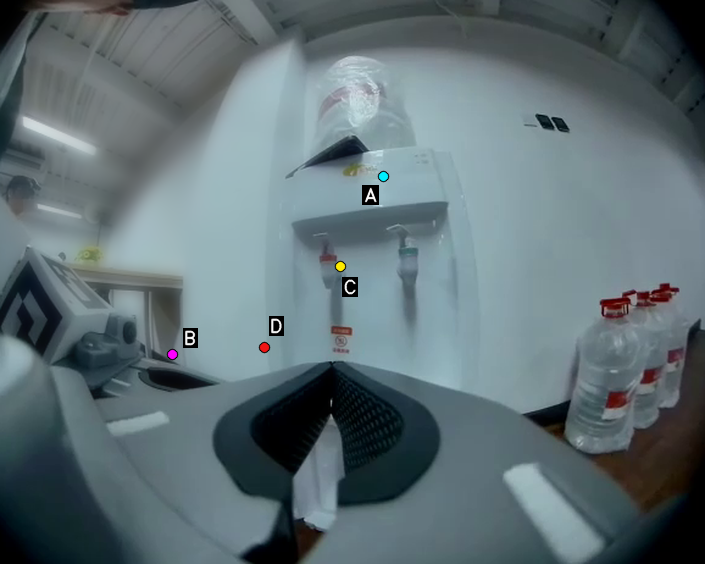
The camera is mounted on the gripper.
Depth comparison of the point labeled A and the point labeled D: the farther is the point labeled D.
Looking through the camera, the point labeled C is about 28.8 cm away.
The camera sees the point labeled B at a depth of 103.1 cm.
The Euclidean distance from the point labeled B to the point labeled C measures 170.1 cm.
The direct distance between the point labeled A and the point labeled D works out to 52.2 cm.
